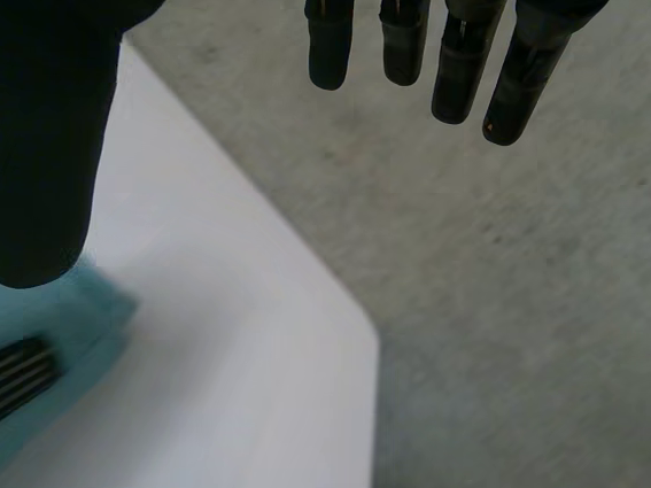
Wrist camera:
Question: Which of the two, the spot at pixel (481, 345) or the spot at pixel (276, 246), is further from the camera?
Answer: the spot at pixel (481, 345)

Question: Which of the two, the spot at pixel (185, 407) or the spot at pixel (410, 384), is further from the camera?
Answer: the spot at pixel (410, 384)

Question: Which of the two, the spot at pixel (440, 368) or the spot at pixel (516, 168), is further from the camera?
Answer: the spot at pixel (440, 368)

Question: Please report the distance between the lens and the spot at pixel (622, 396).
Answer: 65.9 cm

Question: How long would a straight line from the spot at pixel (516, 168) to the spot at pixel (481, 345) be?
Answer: 25.9 cm

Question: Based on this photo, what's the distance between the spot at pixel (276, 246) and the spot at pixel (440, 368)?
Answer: 31.9 cm

